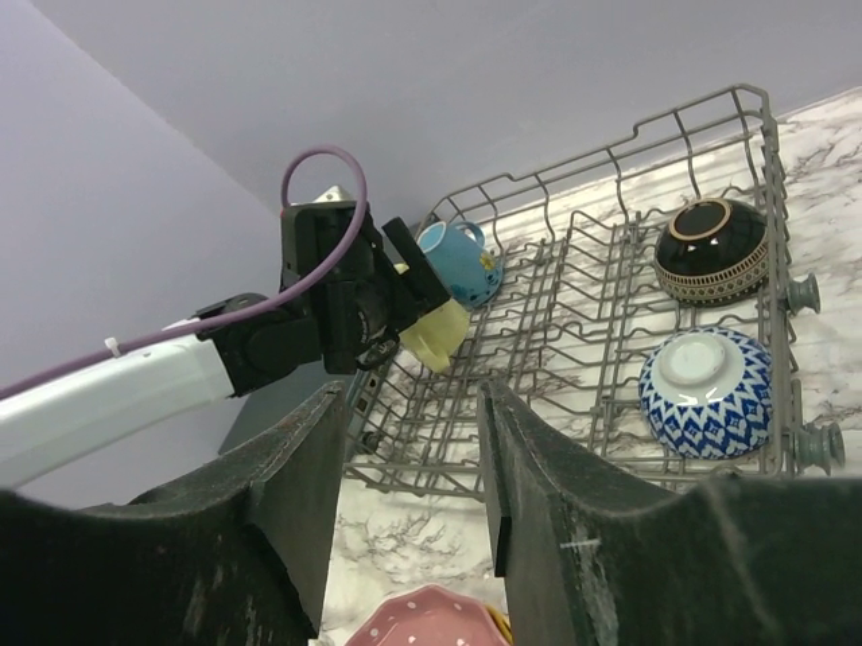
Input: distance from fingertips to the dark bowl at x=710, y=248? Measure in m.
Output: It's 0.419 meters.
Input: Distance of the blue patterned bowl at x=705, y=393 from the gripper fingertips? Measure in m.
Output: Distance is 0.324 meters.
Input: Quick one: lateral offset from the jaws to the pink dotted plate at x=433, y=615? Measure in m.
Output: Probably 0.004 meters to the right.
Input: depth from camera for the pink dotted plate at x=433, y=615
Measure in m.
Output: 0.435 meters or so.
